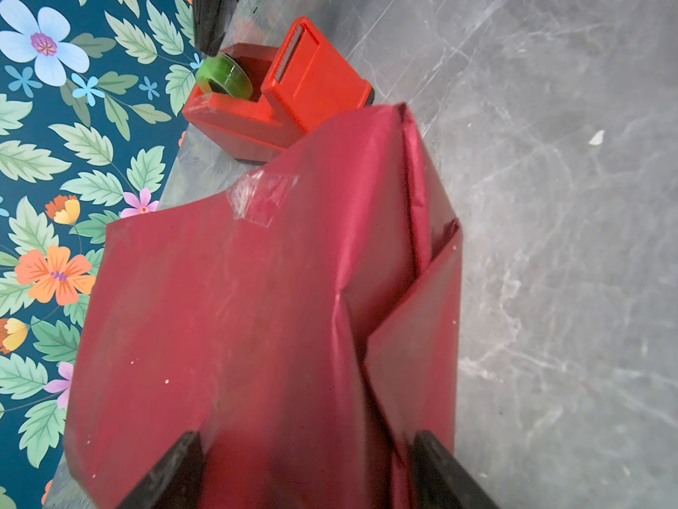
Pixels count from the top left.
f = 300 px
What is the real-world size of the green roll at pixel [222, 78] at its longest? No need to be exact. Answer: The overall length of the green roll at pixel [222, 78] works out to 4 cm.
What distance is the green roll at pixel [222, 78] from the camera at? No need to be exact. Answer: The depth of the green roll at pixel [222, 78] is 22 cm.
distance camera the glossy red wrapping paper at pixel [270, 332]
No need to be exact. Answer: Seen from the camera, the glossy red wrapping paper at pixel [270, 332] lies at a depth of 9 cm.
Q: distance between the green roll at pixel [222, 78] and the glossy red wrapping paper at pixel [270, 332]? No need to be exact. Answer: Going straight from the green roll at pixel [222, 78] to the glossy red wrapping paper at pixel [270, 332] covers 20 cm.
